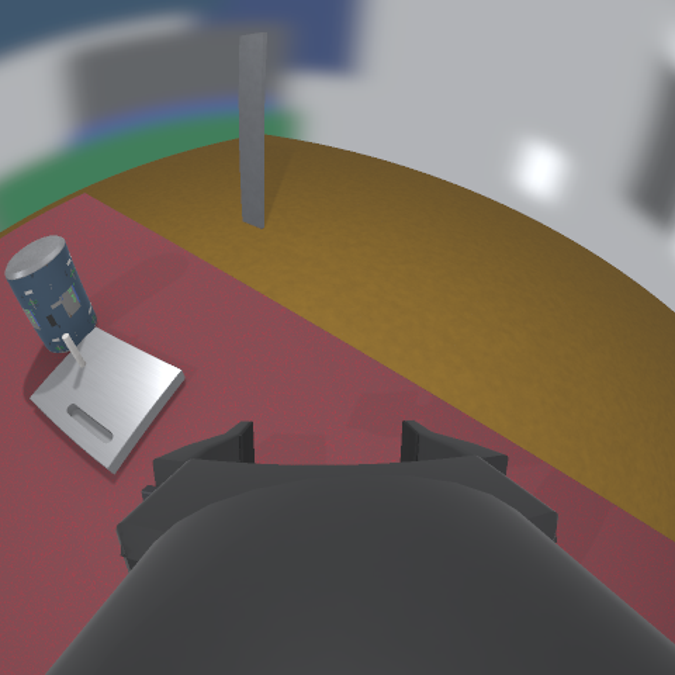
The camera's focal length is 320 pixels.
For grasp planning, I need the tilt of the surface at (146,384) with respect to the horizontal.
About 0 deg.
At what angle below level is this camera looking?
About 45 deg.
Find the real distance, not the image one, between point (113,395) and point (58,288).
About 5 in.
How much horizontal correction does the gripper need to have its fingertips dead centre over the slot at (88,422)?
About 8 in.
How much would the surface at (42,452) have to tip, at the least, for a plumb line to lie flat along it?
About 90 deg.
